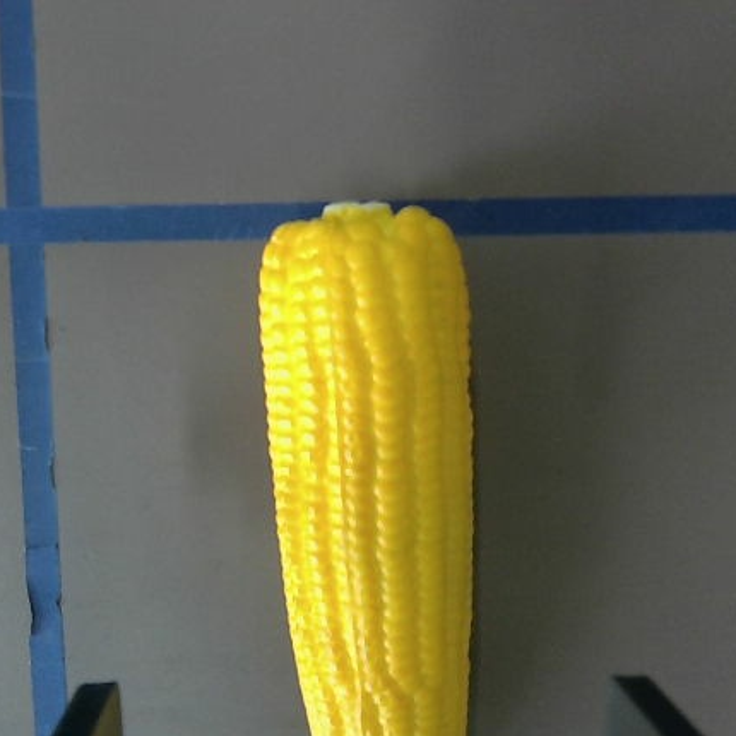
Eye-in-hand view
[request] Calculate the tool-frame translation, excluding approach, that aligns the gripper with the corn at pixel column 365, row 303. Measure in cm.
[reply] 0.3 to the right; 8.0 up
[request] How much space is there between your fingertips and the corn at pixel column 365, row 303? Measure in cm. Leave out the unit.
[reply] 8.4
